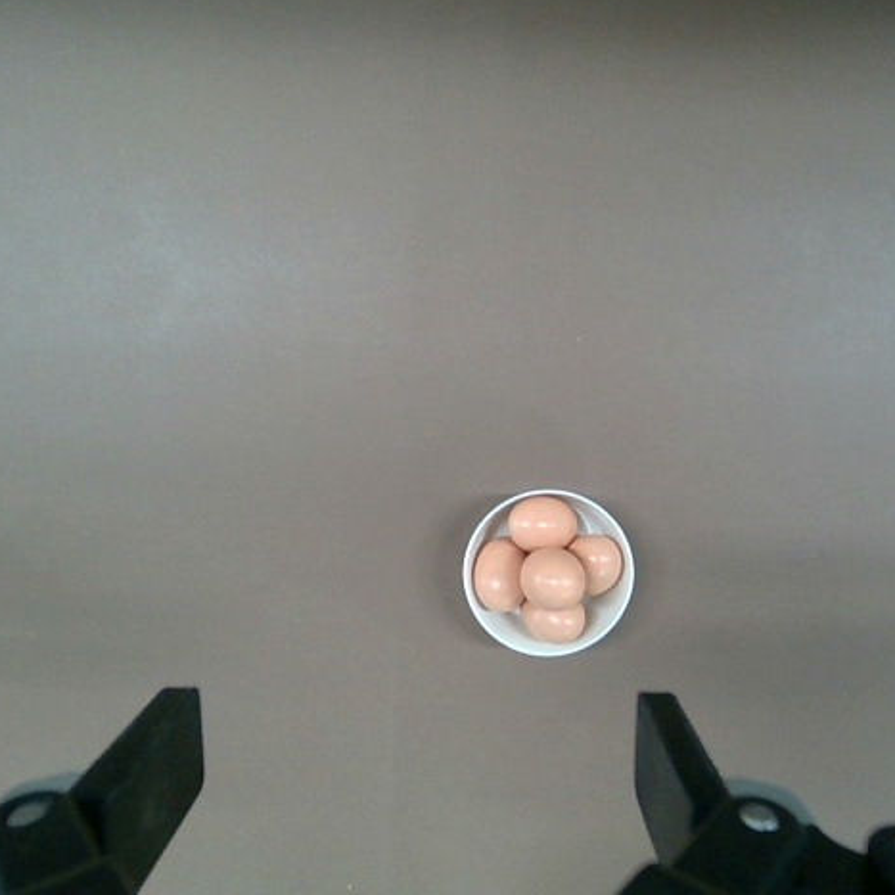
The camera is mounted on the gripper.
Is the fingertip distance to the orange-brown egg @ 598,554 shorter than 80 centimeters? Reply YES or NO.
YES
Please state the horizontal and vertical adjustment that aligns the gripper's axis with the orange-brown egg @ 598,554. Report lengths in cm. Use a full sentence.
The gripper should go 10.1 centimeters to the right and 6.2 centimeters down.
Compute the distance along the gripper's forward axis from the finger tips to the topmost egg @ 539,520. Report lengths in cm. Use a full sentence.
Measured along the approach axis, the fingertips are short of the topmost egg @ 539,520 by 34.6 centimeters.
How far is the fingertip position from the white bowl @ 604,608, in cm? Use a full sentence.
Right now, the white bowl @ 604,608 is 38.4 centimeters from the gripper tips.
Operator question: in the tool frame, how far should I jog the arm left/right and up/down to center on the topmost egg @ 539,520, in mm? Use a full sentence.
Move the gripper 59 millimeters to the right and 37 millimeters down.
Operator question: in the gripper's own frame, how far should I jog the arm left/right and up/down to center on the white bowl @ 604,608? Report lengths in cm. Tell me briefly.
It's 10.7 centimeters to the right and 10.4 centimeters down.
